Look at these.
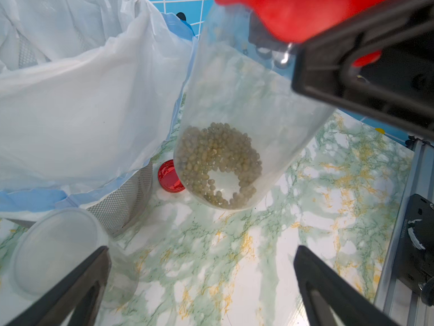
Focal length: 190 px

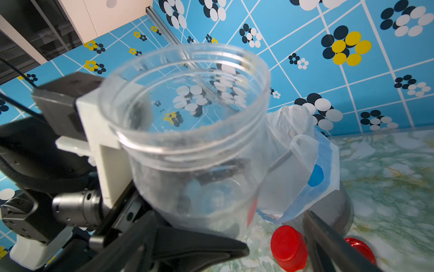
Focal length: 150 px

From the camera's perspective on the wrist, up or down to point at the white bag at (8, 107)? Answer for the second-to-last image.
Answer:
Up.
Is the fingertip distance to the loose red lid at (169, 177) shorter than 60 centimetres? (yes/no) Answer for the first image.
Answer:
Yes.
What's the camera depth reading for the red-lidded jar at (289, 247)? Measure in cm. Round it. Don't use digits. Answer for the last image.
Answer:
Twenty-nine centimetres.
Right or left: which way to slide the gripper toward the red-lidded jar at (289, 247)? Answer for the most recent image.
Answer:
Right.
